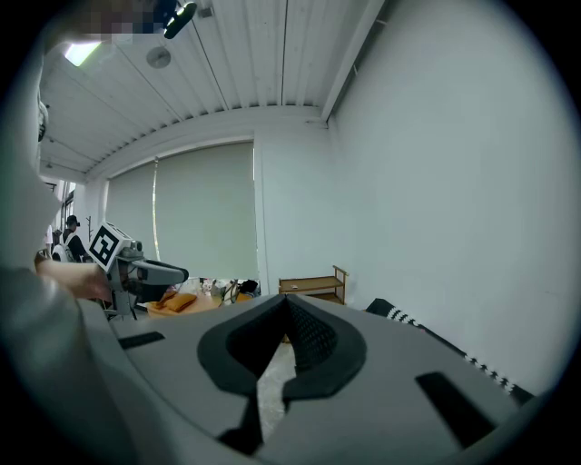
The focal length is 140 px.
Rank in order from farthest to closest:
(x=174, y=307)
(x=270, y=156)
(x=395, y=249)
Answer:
(x=270, y=156)
(x=174, y=307)
(x=395, y=249)

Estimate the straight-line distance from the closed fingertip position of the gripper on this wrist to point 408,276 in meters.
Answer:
1.06

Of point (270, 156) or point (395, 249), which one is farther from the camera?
point (270, 156)

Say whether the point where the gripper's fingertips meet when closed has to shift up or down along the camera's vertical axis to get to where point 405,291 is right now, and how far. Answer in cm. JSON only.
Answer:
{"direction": "down", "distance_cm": 37.3}

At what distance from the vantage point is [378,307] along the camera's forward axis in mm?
936

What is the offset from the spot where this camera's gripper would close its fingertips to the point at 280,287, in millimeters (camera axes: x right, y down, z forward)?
(-93, 544, 1290)

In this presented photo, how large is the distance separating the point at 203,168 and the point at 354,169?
202.3cm

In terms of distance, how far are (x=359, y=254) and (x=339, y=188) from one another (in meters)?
0.85

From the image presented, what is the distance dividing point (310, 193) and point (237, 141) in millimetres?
1318

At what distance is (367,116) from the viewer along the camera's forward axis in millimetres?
965

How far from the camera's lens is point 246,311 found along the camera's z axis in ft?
0.25

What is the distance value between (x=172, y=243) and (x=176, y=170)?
1.17 metres

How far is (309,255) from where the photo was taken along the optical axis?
1.66 metres

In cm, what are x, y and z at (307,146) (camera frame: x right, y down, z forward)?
(22.6, -113.1, 166.3)

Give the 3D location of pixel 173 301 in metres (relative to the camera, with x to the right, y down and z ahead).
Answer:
(-1.314, 0.789, 1.174)

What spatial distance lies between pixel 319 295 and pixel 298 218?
1.00 m

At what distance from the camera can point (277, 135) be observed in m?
1.65

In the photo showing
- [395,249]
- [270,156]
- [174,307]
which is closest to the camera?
[395,249]

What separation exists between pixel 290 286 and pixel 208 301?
1046mm

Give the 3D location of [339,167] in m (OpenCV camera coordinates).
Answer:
(0.616, -0.807, 1.598)

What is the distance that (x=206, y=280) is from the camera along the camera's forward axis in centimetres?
172.8

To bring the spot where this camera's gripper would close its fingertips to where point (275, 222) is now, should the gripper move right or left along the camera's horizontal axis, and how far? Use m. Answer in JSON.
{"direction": "left", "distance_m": 0.174}

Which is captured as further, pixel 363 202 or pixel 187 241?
pixel 187 241

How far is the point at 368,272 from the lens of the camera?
1213mm

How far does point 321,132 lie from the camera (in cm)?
167.5

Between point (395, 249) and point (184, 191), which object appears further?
point (184, 191)

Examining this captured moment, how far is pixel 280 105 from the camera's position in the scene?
159.0 centimetres
